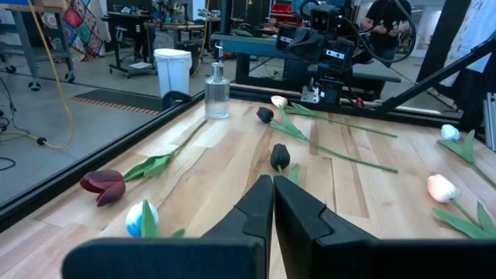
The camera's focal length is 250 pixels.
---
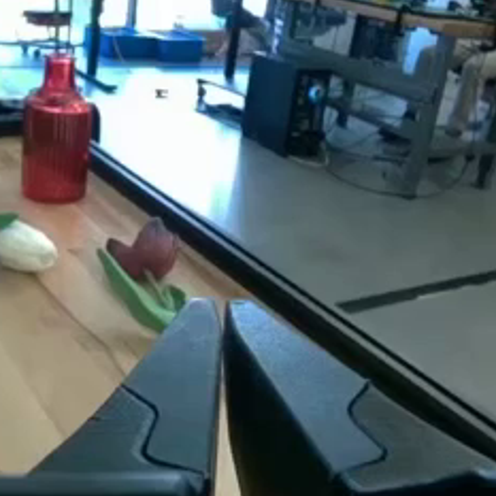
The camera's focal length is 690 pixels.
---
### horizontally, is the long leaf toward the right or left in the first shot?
Right.

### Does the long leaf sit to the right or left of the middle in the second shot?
Left.

